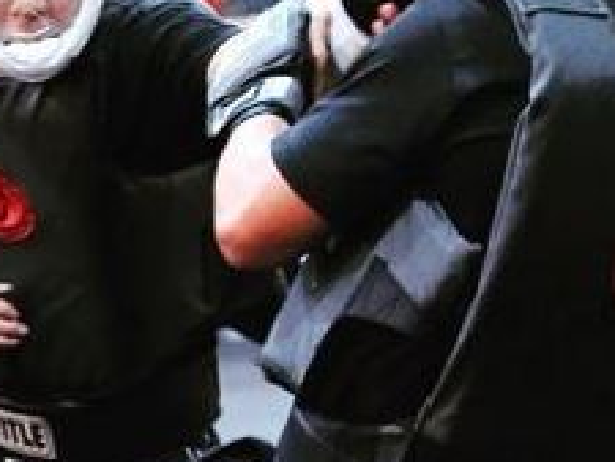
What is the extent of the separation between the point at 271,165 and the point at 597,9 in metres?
0.32

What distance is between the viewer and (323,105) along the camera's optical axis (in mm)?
1930

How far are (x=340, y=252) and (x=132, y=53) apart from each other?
2.17 ft

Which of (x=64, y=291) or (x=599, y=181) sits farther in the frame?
(x=64, y=291)

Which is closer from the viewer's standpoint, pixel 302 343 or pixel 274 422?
pixel 302 343

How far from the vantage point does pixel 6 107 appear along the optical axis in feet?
8.21

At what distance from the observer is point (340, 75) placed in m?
2.16

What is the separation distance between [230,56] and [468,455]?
0.54m

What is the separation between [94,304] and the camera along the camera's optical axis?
2.52 meters

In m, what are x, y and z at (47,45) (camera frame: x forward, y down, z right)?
(2.49, -0.22, -0.30)

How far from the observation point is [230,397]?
7847mm

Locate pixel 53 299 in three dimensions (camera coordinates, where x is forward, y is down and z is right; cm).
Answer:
(251, 8, -29)

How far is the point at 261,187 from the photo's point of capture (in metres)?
1.93

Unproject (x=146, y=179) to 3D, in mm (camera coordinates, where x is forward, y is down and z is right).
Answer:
(2563, -62, -191)

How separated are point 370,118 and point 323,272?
177 mm

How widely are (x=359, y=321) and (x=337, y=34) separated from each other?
36cm

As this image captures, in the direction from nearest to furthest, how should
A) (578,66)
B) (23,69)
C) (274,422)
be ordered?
1. (578,66)
2. (23,69)
3. (274,422)

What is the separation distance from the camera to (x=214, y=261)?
2.55m

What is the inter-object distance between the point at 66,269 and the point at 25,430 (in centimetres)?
21

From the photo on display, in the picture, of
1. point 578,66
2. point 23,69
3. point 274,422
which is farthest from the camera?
point 274,422

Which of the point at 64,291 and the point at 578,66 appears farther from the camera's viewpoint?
the point at 64,291

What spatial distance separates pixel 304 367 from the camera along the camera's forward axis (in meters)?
1.99

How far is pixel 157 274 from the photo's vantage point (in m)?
2.55
